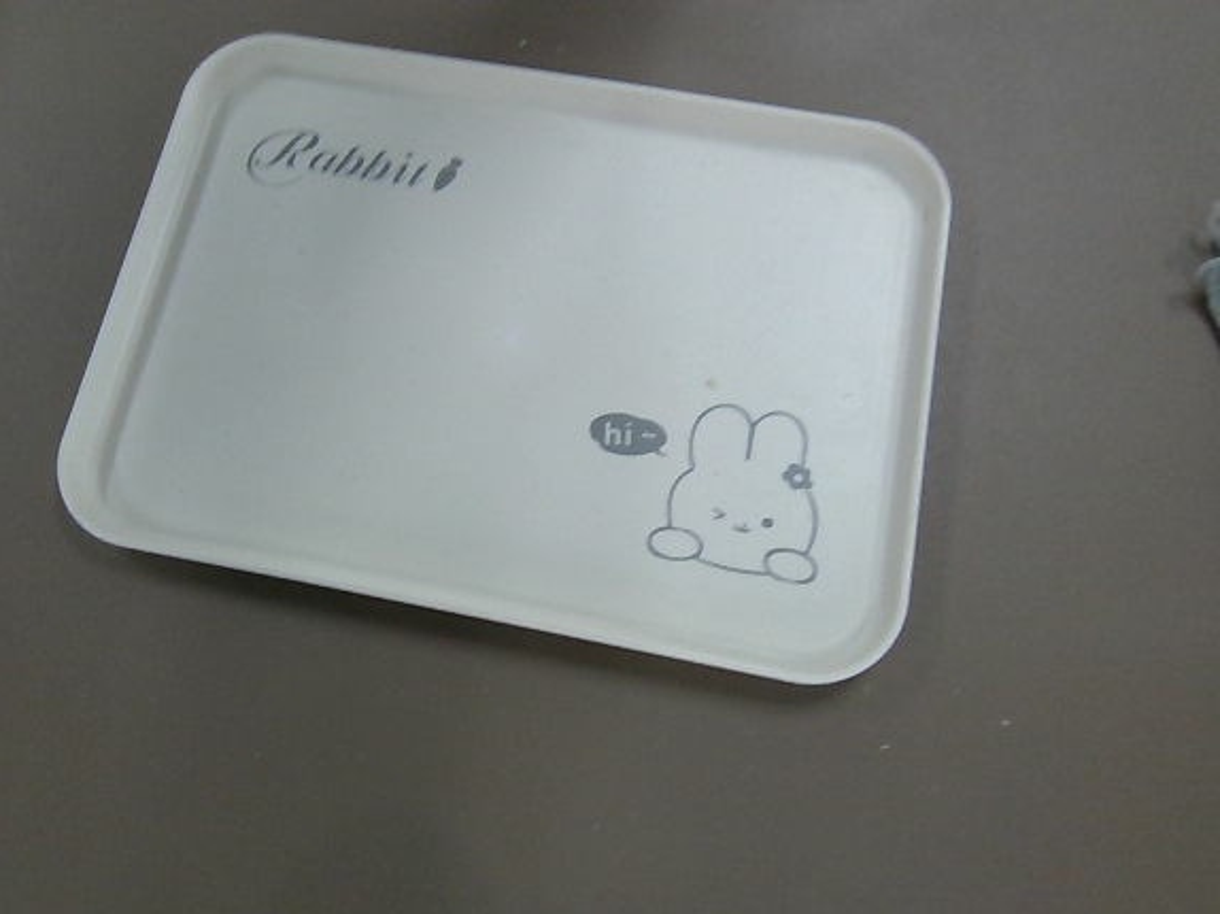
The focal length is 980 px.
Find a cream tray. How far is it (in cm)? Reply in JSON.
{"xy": [477, 362], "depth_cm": 37.6}
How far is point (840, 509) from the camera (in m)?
0.354
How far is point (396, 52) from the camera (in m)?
0.411
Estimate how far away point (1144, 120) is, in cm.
39.3
